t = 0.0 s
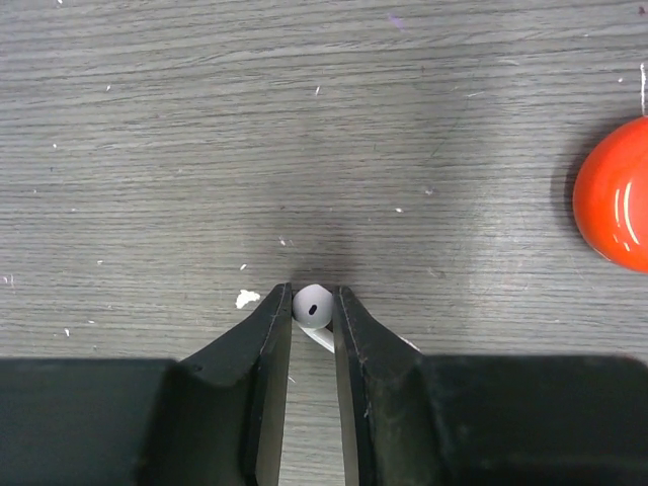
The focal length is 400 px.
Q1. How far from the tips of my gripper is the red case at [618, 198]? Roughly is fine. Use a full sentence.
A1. The red case at [618, 198] lies roughly 10 centimetres from the fingertips.

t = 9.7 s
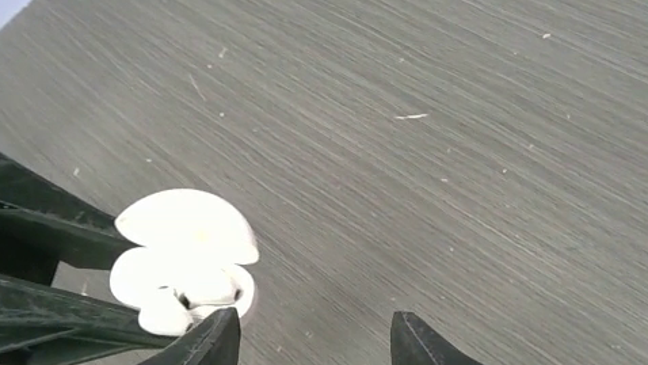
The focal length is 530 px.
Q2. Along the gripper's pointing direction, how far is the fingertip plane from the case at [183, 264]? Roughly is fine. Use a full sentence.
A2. Measured along the approach axis, the fingertips are short of the case at [183, 264] by 3 centimetres.

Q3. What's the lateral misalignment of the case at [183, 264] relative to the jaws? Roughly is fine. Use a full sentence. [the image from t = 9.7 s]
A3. With respect to the gripper tips, the lateral displacement of the case at [183, 264] is 4 centimetres to the left.

